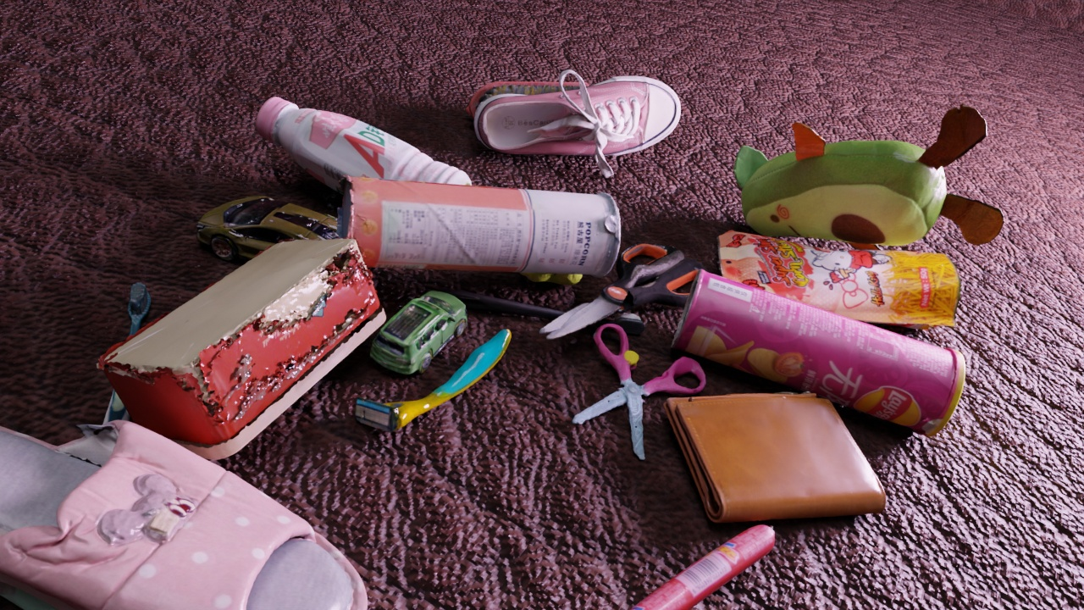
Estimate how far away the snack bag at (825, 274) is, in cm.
73.3
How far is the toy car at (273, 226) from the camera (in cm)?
63.6
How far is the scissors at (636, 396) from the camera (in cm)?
59.1
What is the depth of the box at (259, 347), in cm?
49.9
